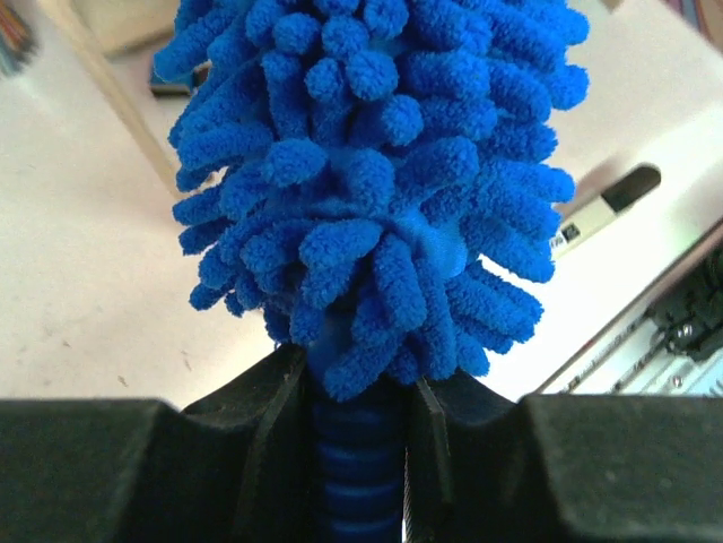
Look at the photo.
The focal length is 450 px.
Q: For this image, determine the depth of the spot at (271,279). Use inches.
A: About 3.9 inches.
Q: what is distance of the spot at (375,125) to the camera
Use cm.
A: 8.7 centimetres.
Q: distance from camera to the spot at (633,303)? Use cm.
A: Looks like 45.0 centimetres.
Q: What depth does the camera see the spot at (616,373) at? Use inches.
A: The camera is 16.9 inches from the spot at (616,373).
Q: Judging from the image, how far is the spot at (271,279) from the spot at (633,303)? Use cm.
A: Roughly 46.2 centimetres in a straight line.
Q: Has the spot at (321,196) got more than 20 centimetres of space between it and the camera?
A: no
